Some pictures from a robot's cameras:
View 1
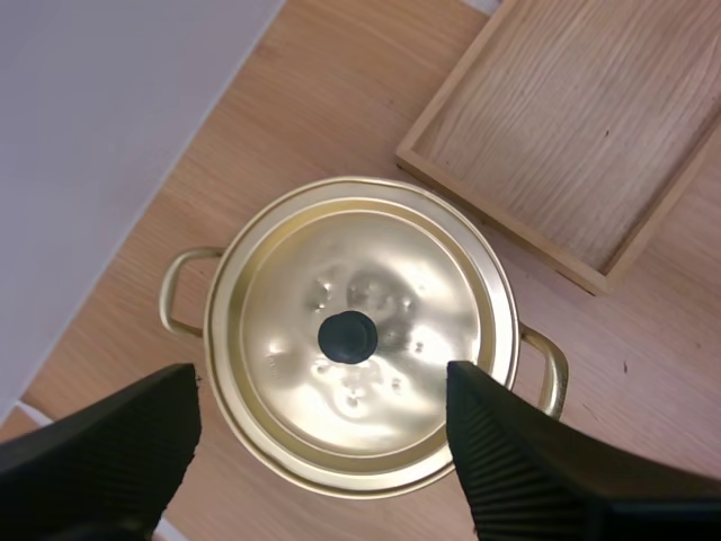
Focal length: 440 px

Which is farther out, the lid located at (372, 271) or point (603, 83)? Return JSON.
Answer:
{"value": "point (603, 83)"}
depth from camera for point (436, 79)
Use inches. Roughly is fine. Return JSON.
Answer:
{"value_in": 12}
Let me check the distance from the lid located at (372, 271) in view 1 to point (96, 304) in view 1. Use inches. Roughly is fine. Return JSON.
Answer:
{"value_in": 10}
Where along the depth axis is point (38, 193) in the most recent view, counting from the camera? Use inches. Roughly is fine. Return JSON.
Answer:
{"value_in": 14}
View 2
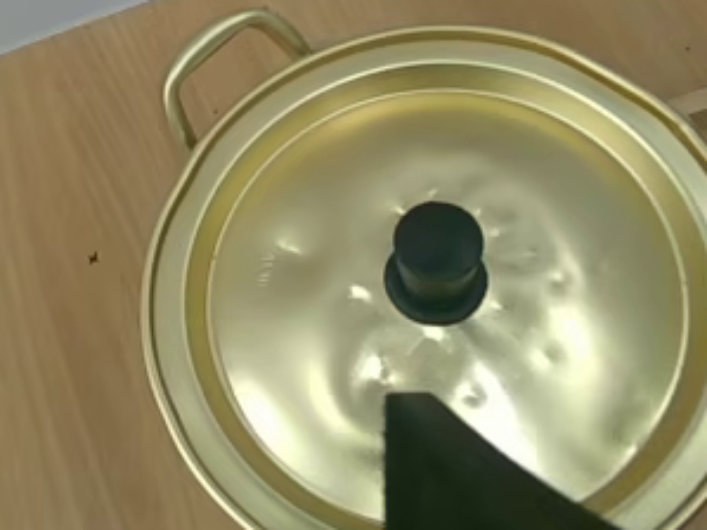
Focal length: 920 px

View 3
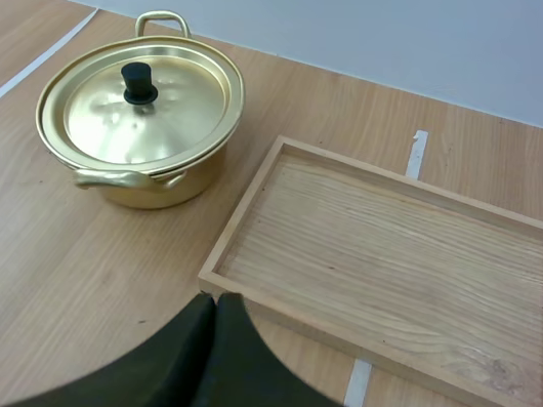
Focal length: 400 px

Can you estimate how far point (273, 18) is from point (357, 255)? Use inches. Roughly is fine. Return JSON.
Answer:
{"value_in": 12}
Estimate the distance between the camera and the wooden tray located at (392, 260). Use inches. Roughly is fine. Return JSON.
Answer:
{"value_in": 13}
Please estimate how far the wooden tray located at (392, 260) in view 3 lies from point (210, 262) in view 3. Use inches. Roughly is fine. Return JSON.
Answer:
{"value_in": 6}
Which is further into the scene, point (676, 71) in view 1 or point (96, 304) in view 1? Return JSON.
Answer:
{"value": "point (96, 304) in view 1"}
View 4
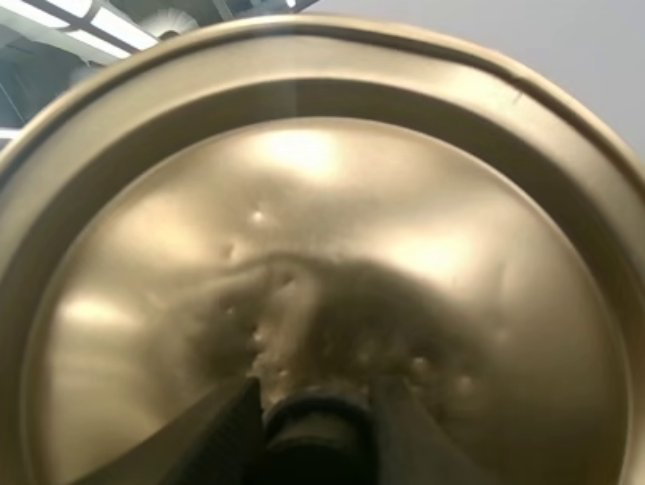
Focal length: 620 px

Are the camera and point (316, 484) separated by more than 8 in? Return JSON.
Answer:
{"value": false}
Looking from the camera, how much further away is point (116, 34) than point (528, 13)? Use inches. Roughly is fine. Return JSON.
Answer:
{"value_in": 93}
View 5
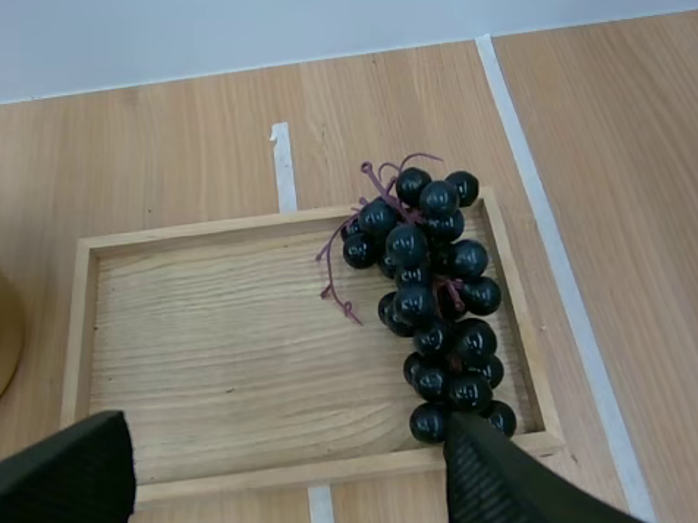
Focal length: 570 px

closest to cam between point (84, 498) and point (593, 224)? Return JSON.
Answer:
{"value": "point (84, 498)"}
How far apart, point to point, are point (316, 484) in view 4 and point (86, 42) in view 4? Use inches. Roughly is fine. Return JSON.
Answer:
{"value_in": 114}
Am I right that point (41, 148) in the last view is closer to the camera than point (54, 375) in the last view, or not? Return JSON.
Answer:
{"value": false}
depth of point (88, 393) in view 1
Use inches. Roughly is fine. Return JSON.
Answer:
{"value_in": 13}
